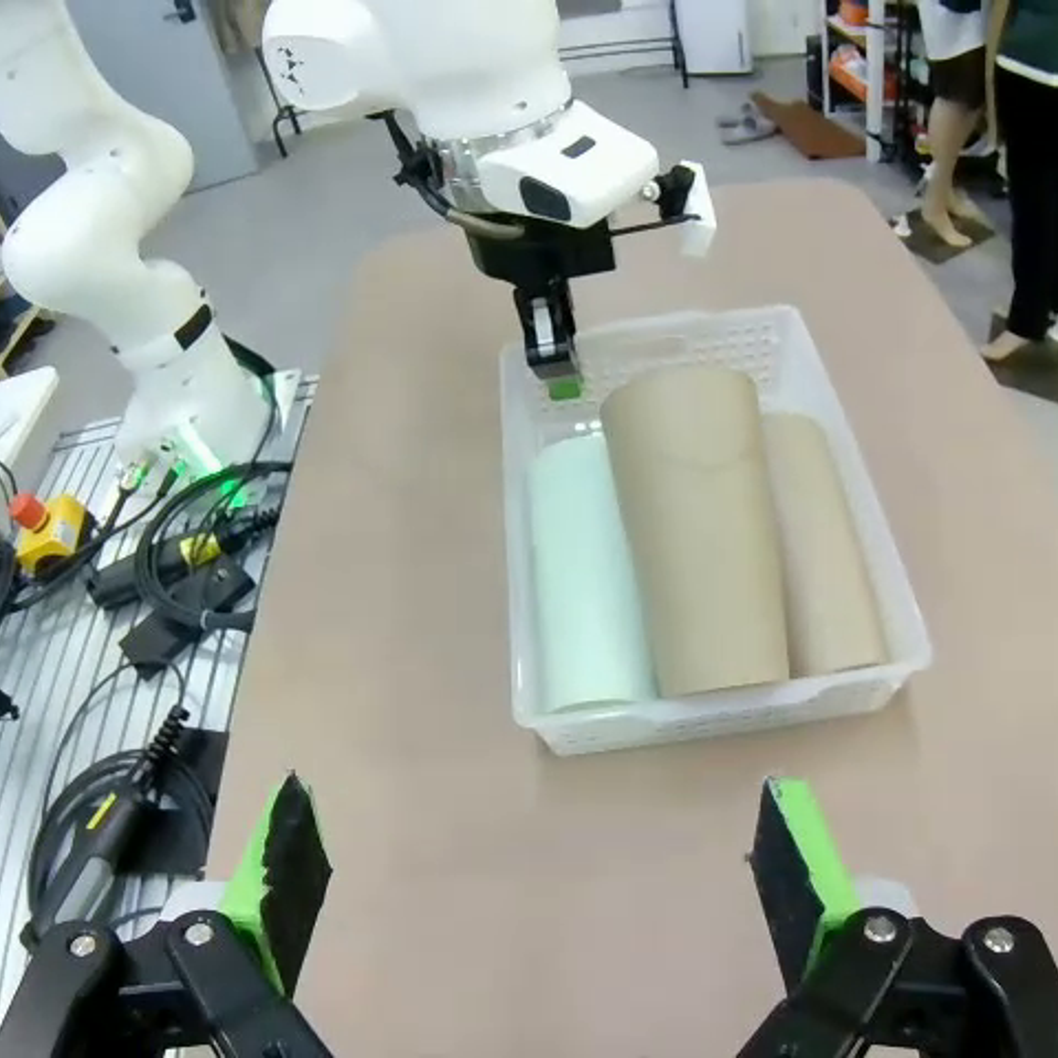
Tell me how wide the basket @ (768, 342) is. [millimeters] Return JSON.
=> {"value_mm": 211}
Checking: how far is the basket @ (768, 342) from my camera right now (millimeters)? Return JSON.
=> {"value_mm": 538}
